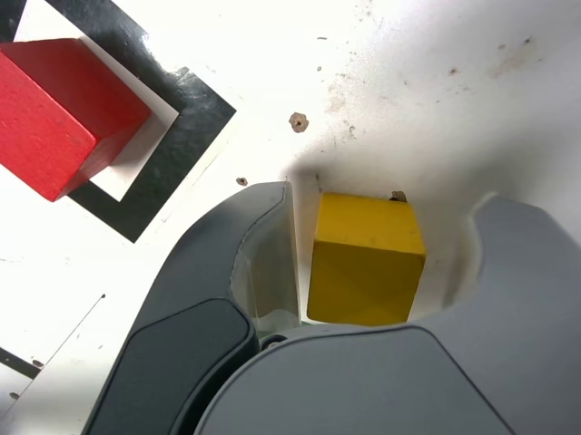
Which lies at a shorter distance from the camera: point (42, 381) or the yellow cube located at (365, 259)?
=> The yellow cube located at (365, 259).
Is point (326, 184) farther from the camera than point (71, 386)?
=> No.
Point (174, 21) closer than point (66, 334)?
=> Yes.
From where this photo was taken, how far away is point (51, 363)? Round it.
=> 11 inches.
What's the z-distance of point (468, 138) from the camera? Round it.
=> 6 inches.
